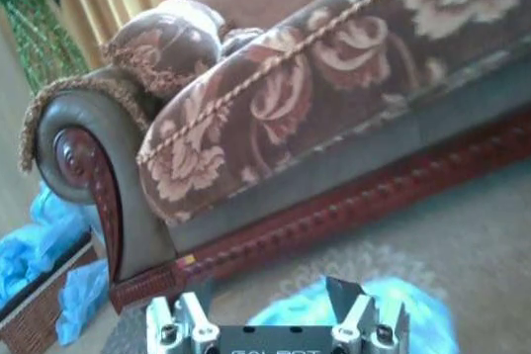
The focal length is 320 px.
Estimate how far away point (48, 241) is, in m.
1.312
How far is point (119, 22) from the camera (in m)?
2.384
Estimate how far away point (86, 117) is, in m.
0.846
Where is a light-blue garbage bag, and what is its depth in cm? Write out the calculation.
Pixel: (83, 294)
Opposite edges: (59, 292), (97, 308)
Size in the image = √((97 − 59)² + (308 − 292)²) = 41 px
Physical size ≈ 15.9 cm
Distance from the camera = focal length × physical size ÷ size in the image = 320 × 15.9 ÷ 41 = 124.1 cm
